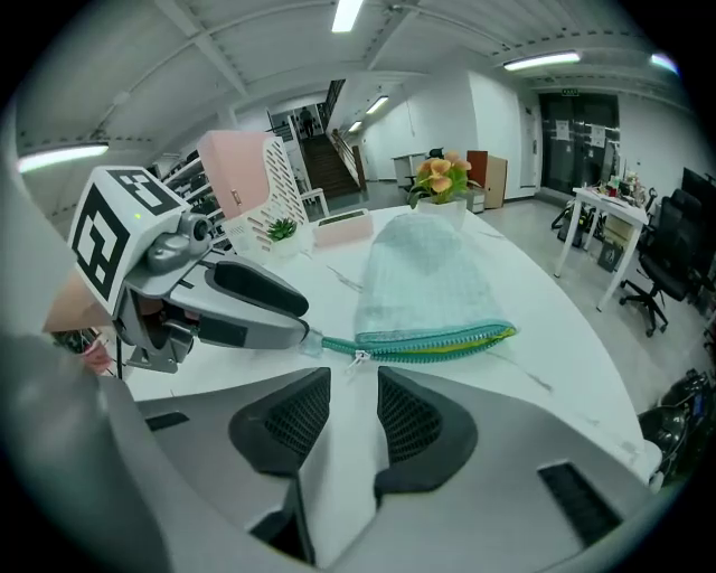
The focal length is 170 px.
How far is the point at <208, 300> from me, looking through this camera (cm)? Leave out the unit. 9.0
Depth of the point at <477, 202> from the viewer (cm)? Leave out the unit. 218.1
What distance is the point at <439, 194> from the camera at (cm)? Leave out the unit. 24.0
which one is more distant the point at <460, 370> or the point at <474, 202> point at <474, 202>
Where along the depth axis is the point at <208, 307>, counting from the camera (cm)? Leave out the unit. 8.7
